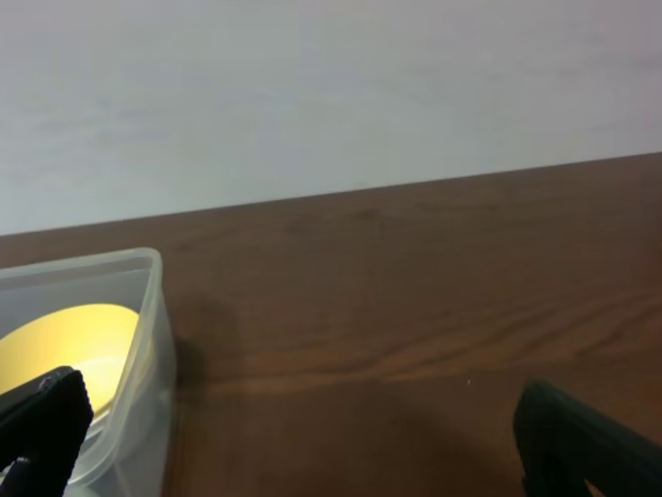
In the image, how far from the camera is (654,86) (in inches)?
24.06

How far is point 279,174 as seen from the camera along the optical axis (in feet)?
1.967

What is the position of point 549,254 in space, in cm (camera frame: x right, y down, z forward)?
(21.2, 0.6, 45.3)

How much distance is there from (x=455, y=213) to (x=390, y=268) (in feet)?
0.462

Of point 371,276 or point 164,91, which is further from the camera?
point 164,91

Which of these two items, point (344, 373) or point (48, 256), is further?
point (48, 256)

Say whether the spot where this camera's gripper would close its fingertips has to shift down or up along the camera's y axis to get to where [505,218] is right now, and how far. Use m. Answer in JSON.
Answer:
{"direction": "up", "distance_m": 0.068}

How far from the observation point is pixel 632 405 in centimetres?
29.7

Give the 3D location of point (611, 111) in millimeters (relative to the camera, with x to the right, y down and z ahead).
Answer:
(371, -183, 620)

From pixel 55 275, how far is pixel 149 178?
0.968 ft

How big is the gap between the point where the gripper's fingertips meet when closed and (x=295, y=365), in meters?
0.259

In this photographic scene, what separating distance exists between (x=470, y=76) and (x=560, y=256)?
257mm

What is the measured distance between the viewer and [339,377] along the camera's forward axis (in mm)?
333

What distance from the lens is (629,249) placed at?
453 millimetres

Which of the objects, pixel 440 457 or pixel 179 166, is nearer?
pixel 440 457

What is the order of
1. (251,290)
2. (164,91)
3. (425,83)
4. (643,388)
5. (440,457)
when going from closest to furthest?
(440,457) < (643,388) < (251,290) < (164,91) < (425,83)

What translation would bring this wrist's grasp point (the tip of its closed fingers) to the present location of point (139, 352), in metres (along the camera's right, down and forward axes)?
(-0.095, 0.022, 0.139)

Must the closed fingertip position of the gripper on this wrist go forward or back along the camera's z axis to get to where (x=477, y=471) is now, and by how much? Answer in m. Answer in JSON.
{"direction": "forward", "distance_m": 0.169}

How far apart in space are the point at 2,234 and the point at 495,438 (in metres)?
0.657

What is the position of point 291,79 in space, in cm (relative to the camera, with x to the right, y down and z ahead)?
(-4.8, -20.6, 54.1)

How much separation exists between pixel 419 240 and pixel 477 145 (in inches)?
8.10

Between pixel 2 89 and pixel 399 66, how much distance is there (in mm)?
479

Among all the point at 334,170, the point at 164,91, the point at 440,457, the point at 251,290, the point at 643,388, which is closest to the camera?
the point at 440,457

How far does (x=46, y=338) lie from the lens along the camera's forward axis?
0.300 meters

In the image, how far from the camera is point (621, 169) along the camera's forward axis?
0.617 m

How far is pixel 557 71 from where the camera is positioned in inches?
23.00

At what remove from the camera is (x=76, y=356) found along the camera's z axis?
1.028 ft
